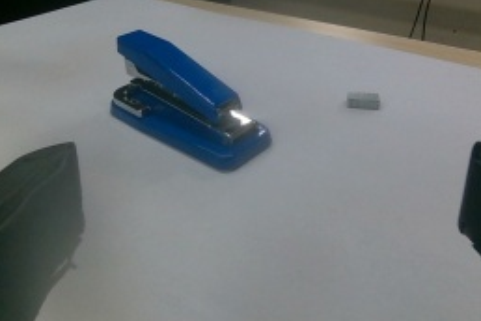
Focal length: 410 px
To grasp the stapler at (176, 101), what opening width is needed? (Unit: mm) 55 millimetres
